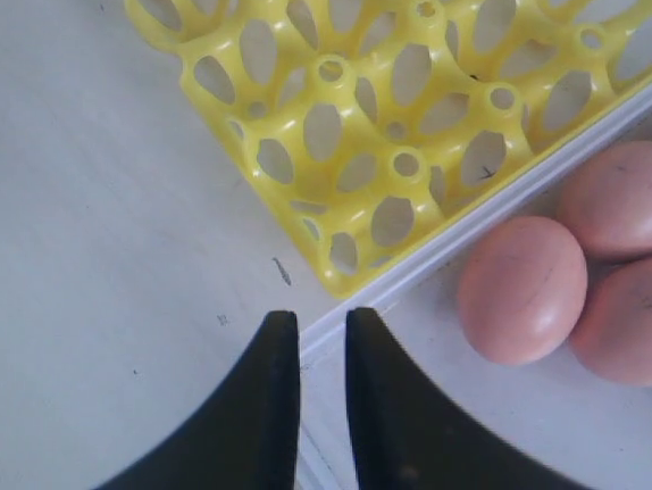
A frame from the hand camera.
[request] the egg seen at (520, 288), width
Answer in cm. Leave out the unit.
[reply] 4.6
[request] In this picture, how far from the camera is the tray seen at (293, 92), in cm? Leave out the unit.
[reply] 25.6
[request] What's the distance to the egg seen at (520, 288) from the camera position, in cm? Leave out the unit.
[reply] 20.4
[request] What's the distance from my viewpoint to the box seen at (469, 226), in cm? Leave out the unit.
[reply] 23.9
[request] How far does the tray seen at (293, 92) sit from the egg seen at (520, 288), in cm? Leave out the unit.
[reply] 12.7
